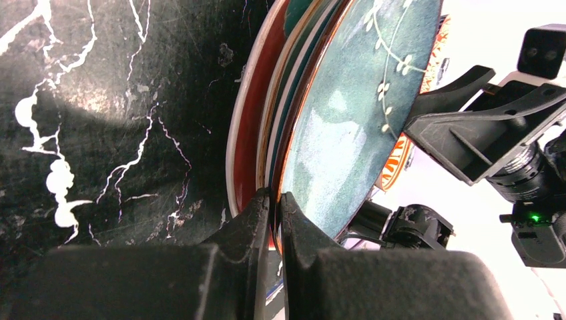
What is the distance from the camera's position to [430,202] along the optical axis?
0.71 m

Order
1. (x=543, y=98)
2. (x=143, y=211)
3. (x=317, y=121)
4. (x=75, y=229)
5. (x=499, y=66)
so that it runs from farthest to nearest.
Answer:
(x=499, y=66) > (x=543, y=98) > (x=317, y=121) > (x=143, y=211) > (x=75, y=229)

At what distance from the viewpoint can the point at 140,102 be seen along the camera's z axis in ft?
0.39

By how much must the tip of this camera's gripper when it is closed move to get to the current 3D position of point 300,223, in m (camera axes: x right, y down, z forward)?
(0.010, 0.003, -0.052)

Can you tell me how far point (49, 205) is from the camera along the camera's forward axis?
10.5 cm

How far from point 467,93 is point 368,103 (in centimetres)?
12.6

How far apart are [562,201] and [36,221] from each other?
0.42m

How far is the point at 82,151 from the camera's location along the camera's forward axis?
10.8cm

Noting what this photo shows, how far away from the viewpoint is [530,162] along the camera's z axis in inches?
10.70

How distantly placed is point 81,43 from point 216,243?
80 millimetres

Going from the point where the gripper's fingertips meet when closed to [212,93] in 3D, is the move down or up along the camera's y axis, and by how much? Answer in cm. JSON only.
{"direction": "up", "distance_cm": 5.4}

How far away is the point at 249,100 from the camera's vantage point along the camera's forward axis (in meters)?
0.13

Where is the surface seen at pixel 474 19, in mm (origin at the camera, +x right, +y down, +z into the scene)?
(411, -300, 594)

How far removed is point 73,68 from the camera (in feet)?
0.31

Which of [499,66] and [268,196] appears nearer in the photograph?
[268,196]

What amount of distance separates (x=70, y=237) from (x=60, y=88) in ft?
0.20

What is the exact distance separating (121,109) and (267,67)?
6.4cm

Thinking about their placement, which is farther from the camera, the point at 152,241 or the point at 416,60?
the point at 416,60

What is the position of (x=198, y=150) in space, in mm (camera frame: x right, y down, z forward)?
(-43, -7, 158)

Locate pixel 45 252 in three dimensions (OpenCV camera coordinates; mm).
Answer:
(-89, 34, 109)

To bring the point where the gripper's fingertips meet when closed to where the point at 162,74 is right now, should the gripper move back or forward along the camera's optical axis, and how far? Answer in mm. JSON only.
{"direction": "back", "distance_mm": 26}

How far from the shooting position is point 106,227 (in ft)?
0.42

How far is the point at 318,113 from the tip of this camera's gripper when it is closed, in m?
0.07

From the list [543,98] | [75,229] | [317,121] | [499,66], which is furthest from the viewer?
[499,66]

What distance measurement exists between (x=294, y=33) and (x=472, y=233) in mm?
736

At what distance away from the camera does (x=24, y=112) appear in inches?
3.51

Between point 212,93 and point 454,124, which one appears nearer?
point 212,93
